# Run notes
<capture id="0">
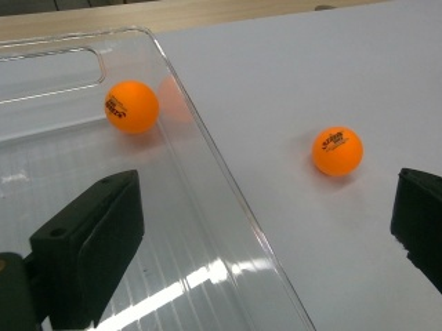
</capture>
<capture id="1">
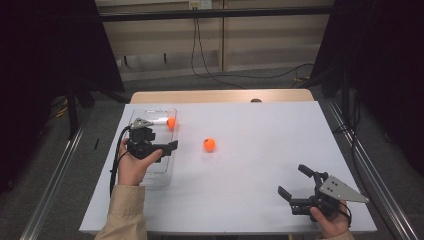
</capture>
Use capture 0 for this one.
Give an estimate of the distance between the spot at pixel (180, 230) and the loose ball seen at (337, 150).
13.1 cm

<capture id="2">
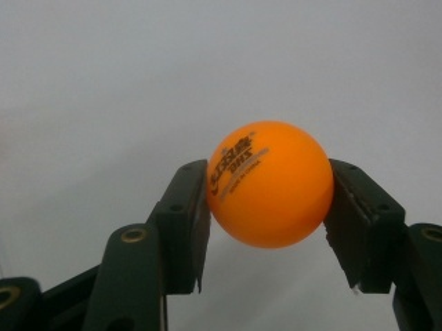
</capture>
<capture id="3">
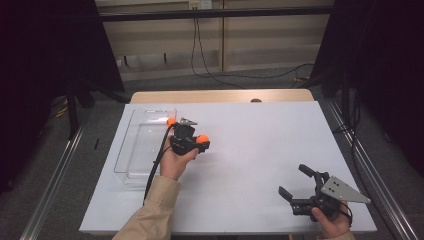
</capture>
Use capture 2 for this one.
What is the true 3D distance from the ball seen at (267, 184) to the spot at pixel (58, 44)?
20.8 cm

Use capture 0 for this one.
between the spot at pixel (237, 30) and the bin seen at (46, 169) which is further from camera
The spot at pixel (237, 30)

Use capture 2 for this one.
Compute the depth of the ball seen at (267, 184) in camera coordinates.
7.2 cm

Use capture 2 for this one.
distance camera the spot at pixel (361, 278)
6.8 cm

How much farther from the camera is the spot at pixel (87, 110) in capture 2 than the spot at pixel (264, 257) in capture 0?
6.2 cm

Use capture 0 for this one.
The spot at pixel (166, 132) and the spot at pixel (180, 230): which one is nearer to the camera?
The spot at pixel (180, 230)

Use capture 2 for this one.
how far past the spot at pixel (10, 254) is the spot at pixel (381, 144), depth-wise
5.9 cm

